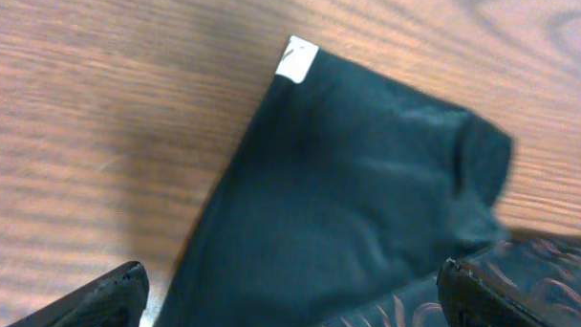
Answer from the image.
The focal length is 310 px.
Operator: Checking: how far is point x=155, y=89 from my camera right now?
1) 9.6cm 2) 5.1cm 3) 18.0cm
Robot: 3
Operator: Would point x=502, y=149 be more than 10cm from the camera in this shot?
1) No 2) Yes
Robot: 2
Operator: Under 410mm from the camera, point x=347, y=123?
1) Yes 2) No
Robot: 1
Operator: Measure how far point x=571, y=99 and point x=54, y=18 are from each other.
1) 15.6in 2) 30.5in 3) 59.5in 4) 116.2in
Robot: 1
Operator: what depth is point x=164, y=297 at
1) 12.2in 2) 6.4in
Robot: 2
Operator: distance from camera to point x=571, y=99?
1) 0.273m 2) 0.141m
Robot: 1
